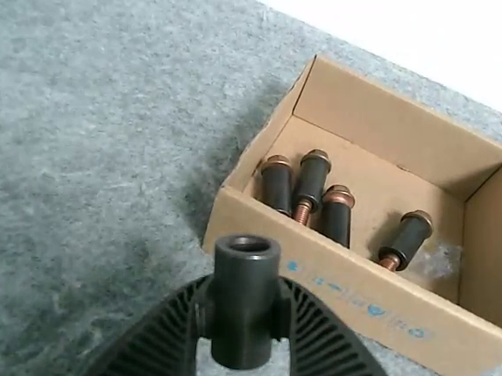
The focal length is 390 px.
Prompt: In the real world, how wide is the sleeve? (in cm) Reply in plain English.
Response: 1.9 centimeters wide.

Prompt: How long is the sleeve at its longest point? (in cm) Reply in plain English.
Response: My estimate is 3.9 centimeters.

Prompt: Which is closer to where the photo was taken from, the box or the sleeve? Reply in plain English.
Response: Looks like the sleeve.

